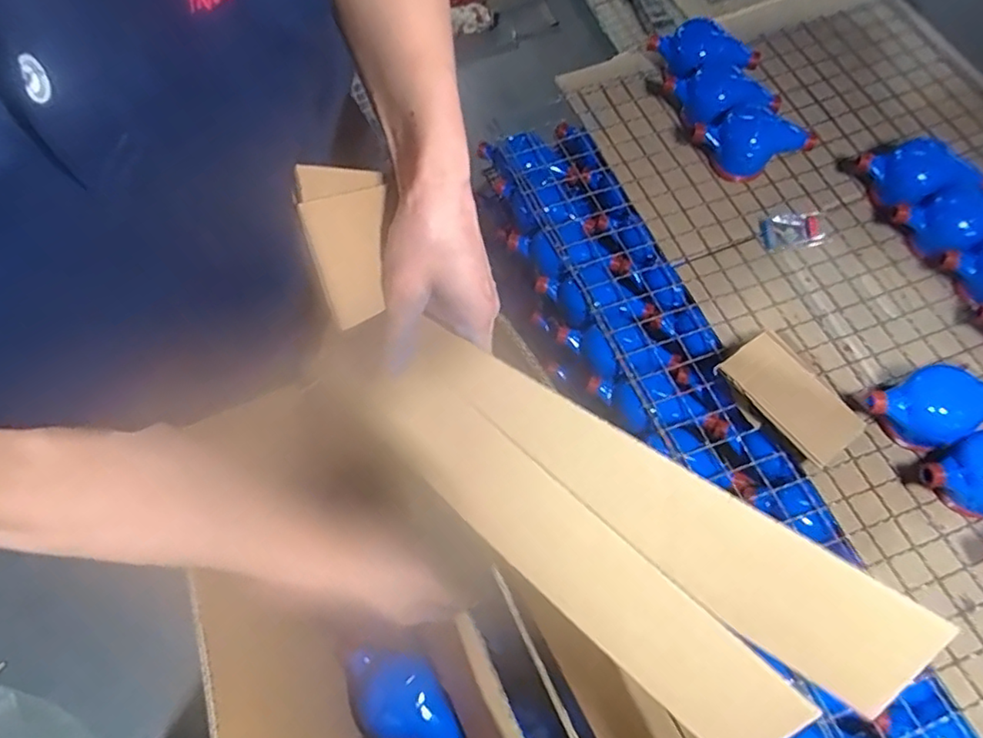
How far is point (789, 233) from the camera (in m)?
0.837
